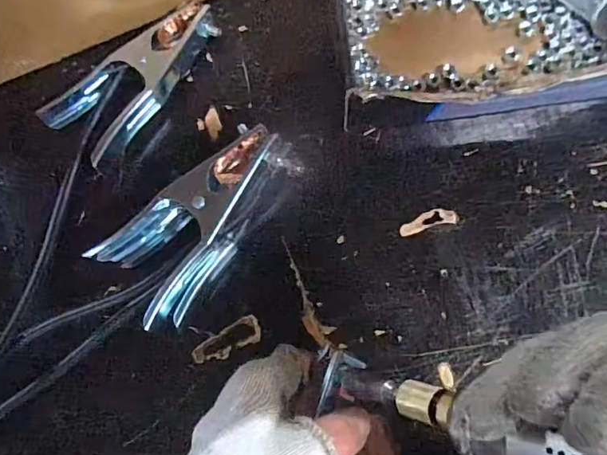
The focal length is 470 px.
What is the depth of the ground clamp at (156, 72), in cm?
39.8
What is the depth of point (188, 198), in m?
0.338
